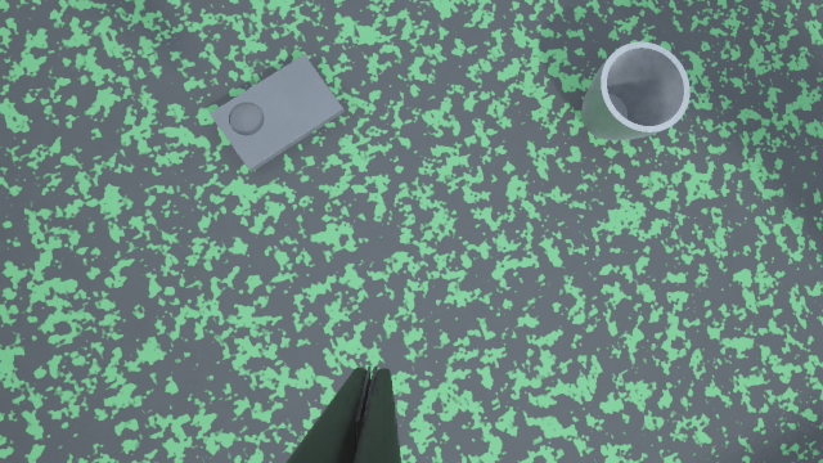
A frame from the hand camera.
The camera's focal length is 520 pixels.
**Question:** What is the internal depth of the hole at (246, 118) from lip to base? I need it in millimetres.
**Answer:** 5

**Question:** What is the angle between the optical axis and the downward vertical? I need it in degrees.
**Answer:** 9

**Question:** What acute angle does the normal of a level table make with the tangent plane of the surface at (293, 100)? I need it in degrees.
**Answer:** 90

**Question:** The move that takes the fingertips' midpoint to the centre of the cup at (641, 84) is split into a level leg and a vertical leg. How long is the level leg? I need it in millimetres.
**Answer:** 239

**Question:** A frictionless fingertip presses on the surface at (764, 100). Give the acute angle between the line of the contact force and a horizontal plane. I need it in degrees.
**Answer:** 90

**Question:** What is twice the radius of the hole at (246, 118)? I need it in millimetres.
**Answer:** 24

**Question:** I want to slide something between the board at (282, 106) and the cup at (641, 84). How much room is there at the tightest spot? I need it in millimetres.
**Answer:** 168

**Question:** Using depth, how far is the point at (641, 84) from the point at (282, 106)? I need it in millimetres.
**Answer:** 253

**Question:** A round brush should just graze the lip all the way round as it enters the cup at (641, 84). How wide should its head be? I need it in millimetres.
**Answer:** 53

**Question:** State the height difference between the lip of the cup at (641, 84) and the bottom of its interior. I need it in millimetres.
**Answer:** 52

